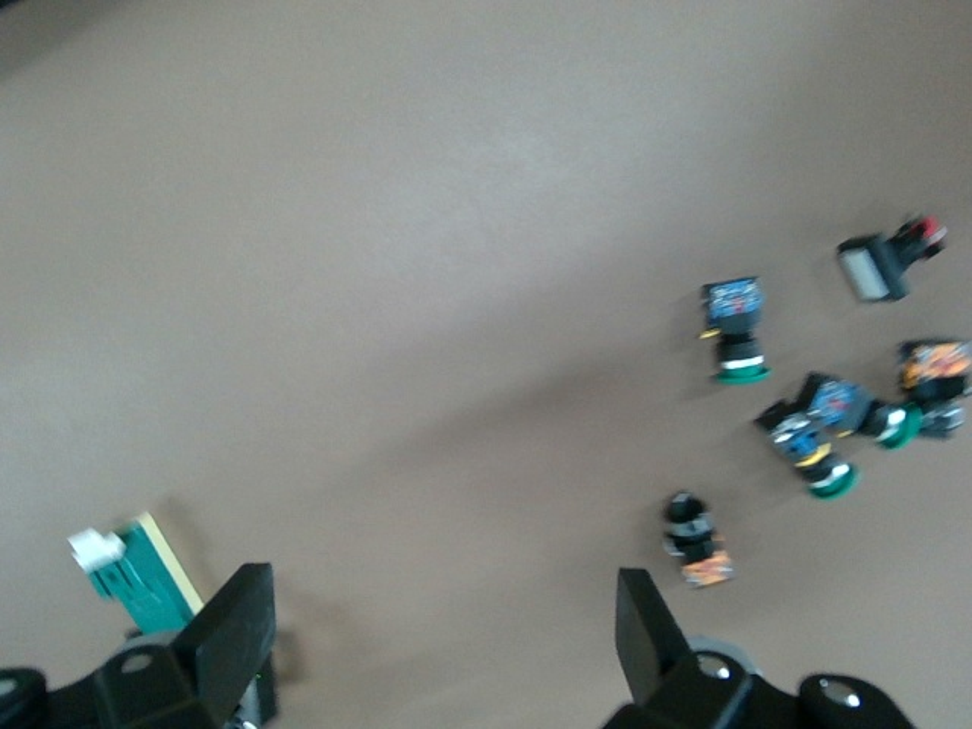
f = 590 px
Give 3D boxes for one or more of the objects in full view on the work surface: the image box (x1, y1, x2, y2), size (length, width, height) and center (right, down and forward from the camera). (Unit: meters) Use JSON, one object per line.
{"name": "small black toy figure", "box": [837, 216, 948, 302], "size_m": [0.071, 0.050, 0.033], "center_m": [0.301, -0.078, 0.426]}
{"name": "small black toy figure", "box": [700, 278, 770, 384], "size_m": [0.078, 0.041, 0.025], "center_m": [0.187, -0.026, 0.448]}
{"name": "small black toy figure", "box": [755, 399, 860, 500], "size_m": [0.087, 0.036, 0.035], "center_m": [0.250, 0.066, 0.457]}
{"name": "small black toy figure", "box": [794, 372, 922, 450], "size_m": [0.088, 0.039, 0.030], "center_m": [0.285, 0.035, 0.451]}
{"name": "small black toy figure", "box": [664, 491, 735, 588], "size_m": [0.075, 0.041, 0.025], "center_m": [0.170, 0.144, 0.483]}

